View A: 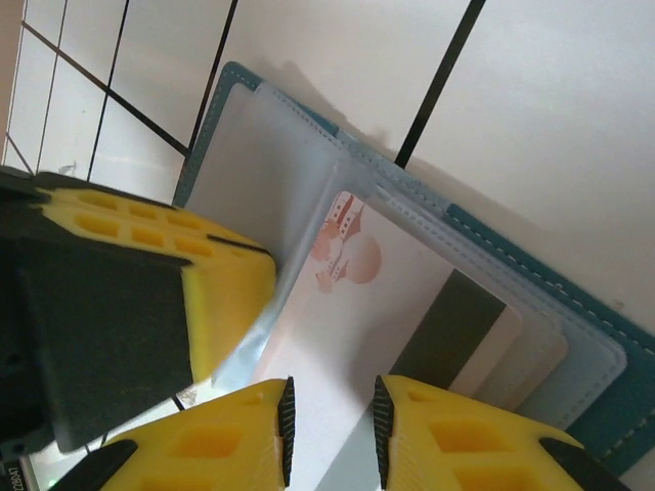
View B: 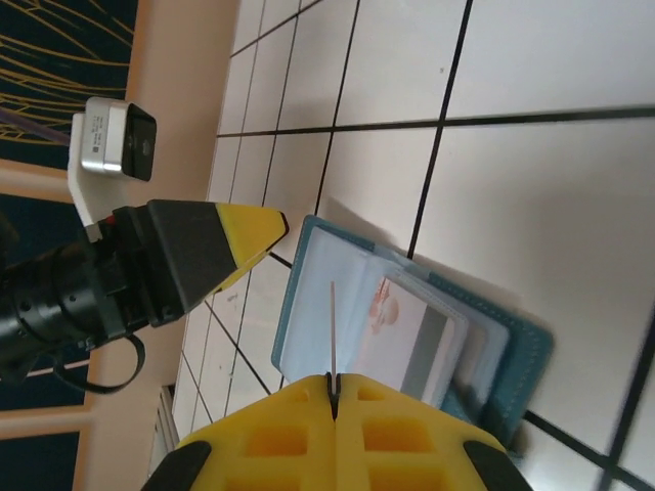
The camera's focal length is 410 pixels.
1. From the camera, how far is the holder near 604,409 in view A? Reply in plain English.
The z-distance from the camera to the holder near 604,409 in view A is 7.6 centimeters.
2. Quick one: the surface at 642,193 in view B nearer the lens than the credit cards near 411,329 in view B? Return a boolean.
True
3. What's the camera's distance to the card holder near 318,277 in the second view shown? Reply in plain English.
The distance between the camera and the card holder near 318,277 in the second view shown comes out to 24.3 centimeters.
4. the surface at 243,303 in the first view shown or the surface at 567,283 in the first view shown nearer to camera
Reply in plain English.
Of the surface at 243,303 in the first view shown and the surface at 567,283 in the first view shown, the lower depth value goes to the surface at 567,283 in the first view shown.
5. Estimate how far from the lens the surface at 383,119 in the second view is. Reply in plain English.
The z-distance from the camera to the surface at 383,119 in the second view is 22.3 centimeters.
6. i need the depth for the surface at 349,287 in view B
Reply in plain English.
The estimated depth of the surface at 349,287 in view B from the camera is 21.8 centimeters.
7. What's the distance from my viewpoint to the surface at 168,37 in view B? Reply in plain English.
The depth of the surface at 168,37 in view B is 55.1 centimeters.
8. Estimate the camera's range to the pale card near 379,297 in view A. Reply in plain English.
Measured from the camera, the pale card near 379,297 in view A is 9.8 centimeters away.
